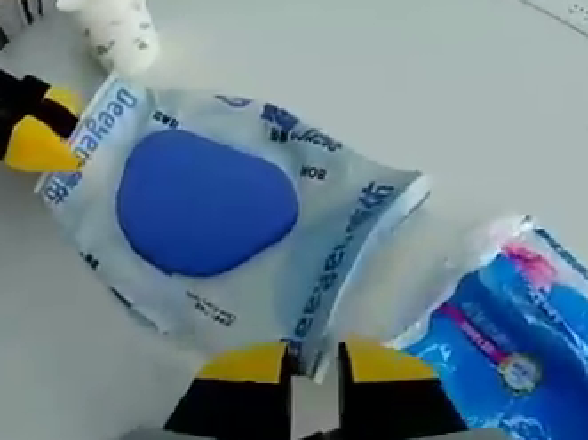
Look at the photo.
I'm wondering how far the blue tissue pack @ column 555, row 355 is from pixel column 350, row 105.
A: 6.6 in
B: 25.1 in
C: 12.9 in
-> A
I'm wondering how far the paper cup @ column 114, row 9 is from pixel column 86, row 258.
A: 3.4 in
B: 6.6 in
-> B
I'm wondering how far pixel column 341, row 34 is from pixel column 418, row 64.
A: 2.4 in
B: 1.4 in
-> A
